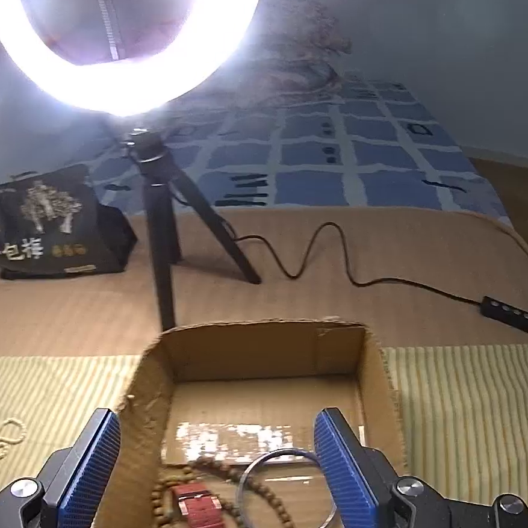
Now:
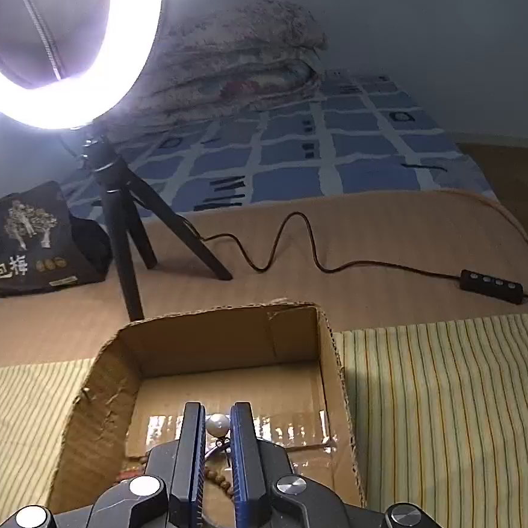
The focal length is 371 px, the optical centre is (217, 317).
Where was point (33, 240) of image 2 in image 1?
[51, 224]
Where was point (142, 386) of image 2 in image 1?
[176, 390]
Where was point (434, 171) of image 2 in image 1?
[454, 191]
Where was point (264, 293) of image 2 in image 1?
[296, 301]
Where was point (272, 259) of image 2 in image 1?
[303, 267]
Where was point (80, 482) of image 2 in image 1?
[123, 493]
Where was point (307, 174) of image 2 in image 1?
[331, 180]
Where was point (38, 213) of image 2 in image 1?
[60, 196]
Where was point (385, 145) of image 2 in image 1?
[405, 158]
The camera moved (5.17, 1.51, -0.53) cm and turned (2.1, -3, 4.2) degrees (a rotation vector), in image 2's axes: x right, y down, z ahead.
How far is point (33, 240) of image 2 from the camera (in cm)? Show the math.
Match in image 1: (51, 224)
Lens distortion: too large to triangulate
Depth ≈ 44.6 cm
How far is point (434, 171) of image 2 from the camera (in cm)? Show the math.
Match in image 1: (454, 191)
Lens distortion: too large to triangulate
Depth ≈ 48.2 cm
